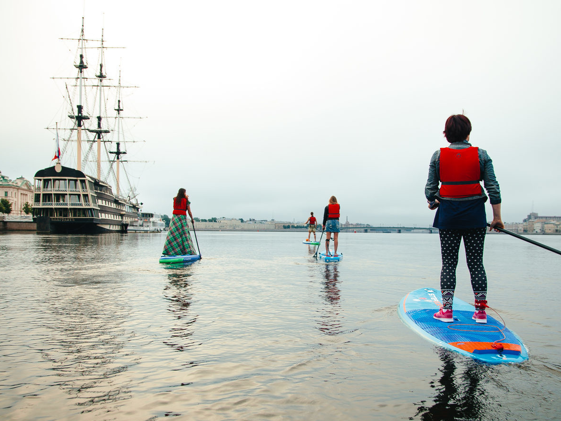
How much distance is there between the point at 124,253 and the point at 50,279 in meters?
11.3

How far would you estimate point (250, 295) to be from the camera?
821 cm

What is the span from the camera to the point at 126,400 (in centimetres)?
309

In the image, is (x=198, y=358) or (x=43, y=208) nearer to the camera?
(x=198, y=358)

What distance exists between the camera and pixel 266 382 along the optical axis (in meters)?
3.43

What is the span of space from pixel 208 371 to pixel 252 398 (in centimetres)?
80

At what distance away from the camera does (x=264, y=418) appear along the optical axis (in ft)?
9.01

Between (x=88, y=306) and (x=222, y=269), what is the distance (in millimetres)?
6634

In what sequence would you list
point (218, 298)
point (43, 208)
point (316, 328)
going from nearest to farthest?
point (316, 328)
point (218, 298)
point (43, 208)

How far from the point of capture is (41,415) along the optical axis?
9.33 feet

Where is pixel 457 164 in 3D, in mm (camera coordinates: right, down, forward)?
(2333, -590, 5104)

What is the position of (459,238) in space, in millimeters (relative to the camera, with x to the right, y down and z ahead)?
(2471, 395, 5310)

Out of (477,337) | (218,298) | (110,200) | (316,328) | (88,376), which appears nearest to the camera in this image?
(88,376)

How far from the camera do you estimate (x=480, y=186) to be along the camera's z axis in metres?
5.02

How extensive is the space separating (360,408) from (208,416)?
111cm

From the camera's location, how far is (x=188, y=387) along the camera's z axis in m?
3.32

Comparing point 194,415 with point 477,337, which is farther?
point 477,337

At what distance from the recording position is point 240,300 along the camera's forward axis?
758 centimetres

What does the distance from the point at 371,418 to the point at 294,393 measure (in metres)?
0.70

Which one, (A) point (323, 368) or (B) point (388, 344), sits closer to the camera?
(A) point (323, 368)

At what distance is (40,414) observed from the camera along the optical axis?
9.41ft

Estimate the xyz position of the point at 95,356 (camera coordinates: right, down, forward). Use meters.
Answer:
(-1.94, 1.54, 4.23)

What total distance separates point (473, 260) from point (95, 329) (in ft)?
16.8
